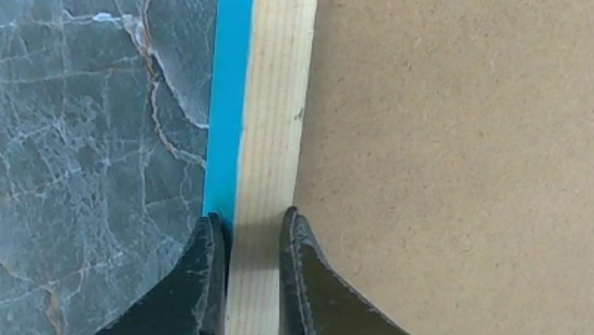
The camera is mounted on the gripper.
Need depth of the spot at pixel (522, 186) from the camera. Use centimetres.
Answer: The depth is 20 cm.
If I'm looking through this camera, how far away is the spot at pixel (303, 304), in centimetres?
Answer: The spot at pixel (303, 304) sits about 9 cm away.
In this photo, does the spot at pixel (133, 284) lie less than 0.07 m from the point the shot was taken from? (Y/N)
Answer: N
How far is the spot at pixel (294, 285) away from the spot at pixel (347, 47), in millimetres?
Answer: Around 73 mm, point to point.
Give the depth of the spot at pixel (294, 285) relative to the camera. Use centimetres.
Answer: I'd say 10 cm.
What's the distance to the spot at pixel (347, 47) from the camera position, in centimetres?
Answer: Approximately 16 cm.
